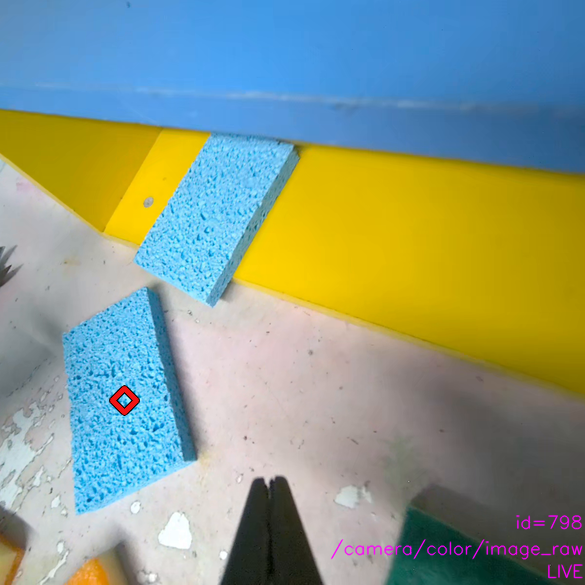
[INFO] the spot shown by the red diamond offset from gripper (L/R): left 8.9 cm
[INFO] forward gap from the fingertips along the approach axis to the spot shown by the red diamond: 10.4 cm
